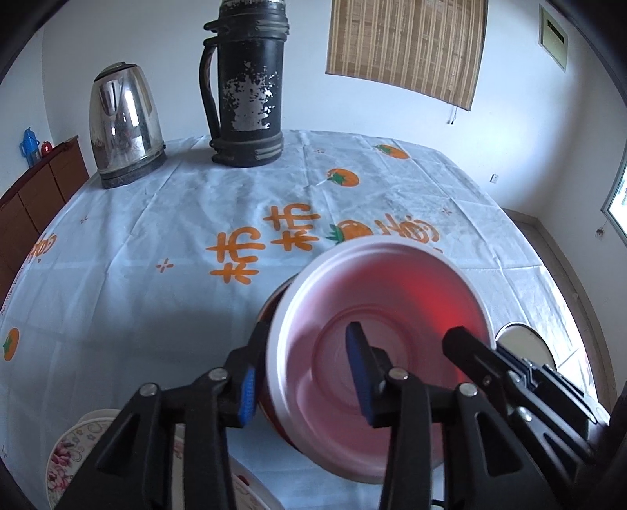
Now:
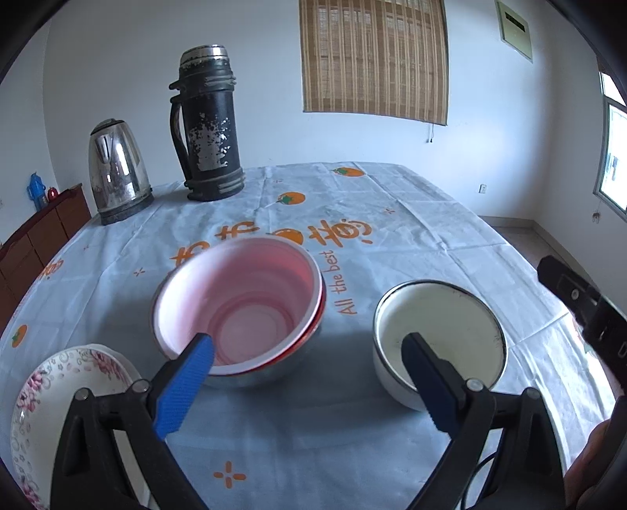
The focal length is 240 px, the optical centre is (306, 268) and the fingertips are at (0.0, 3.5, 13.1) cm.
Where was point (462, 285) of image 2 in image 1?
[516, 311]
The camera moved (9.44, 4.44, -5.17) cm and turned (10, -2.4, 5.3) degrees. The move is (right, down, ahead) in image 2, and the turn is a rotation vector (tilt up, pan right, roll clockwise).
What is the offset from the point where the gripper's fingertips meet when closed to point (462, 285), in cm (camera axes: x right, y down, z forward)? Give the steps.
In image 1: (516, 311)
Lens distortion: too large to triangulate
Depth by eye ~ 24.4 cm
Right of the camera ~ 18.8 cm
Down from the camera ~ 2.1 cm
Offset = (right, down, depth) - fingertips = (18.8, 2.1, 24.4) - (0.0, 3.5, 13.1) = (18.8, -1.4, 11.3) cm
Would closing now pinch that exact spot? no
